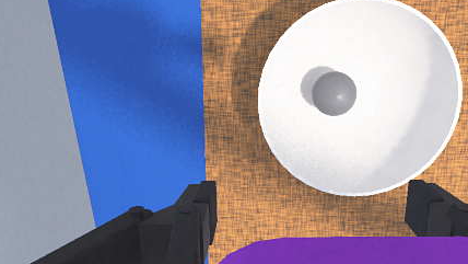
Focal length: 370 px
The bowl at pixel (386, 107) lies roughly 26.5 cm from the fingertips.
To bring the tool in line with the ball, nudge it right.
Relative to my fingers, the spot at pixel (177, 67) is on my left.
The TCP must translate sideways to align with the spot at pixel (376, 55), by 9.6 cm to the right.
